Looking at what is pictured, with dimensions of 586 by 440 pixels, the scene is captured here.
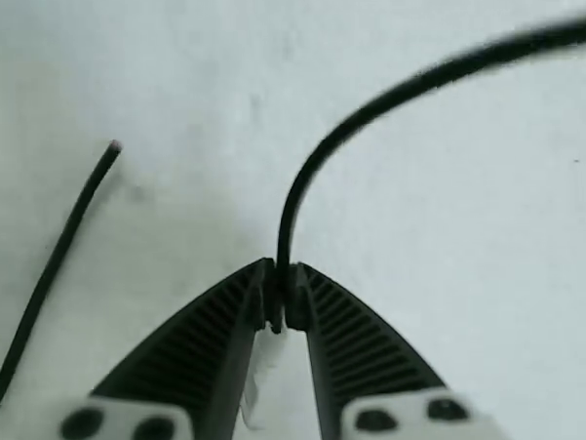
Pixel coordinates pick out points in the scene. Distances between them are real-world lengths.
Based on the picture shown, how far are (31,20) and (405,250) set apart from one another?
139 millimetres

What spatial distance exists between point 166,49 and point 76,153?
45 millimetres

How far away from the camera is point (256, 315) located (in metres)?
0.12

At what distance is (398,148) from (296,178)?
0.03m

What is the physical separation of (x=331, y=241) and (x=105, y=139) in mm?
81

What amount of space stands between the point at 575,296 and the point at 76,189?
0.553 feet

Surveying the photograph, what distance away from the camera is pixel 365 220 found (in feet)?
0.47

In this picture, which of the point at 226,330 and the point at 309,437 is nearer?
the point at 226,330

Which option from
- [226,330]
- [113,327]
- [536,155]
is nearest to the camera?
[226,330]

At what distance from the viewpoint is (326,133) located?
0.14 metres

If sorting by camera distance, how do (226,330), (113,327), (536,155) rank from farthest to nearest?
(113,327) > (536,155) > (226,330)

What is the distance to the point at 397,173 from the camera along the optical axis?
0.457ft

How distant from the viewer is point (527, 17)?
0.13 metres

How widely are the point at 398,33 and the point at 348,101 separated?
2.4 centimetres

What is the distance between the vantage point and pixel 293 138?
0.14 m

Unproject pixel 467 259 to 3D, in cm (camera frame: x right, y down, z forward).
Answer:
(5.7, 1.3, 14.3)

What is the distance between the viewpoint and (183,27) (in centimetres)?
13.6

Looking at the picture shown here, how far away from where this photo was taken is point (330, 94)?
136 millimetres

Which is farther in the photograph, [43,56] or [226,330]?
[43,56]

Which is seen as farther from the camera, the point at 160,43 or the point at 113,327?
the point at 113,327

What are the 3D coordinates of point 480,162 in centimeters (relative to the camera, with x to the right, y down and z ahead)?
(5.9, -1.8, 13.6)

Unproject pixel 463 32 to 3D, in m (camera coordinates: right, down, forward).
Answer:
(0.051, -0.056, 0.130)

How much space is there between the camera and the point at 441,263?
14.4cm
